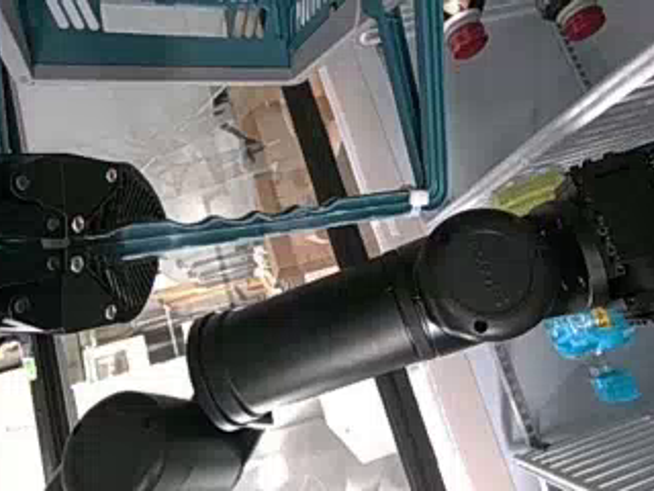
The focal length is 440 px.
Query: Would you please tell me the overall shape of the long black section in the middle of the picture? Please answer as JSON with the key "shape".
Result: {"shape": "cylindrical"}
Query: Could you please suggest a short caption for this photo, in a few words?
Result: Black robot arm beside refrigerated shelves
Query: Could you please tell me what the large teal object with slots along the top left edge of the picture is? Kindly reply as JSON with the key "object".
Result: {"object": "basket"}
Query: How far from the camera would you say the tubular link at column 311, row 352 is?
Result: I'd say 26.0 centimeters.
Query: Please estimate how far the spot at column 505, row 328 lies from the tubular link at column 311, row 352.
Result: Estimated: 10.7 centimeters.
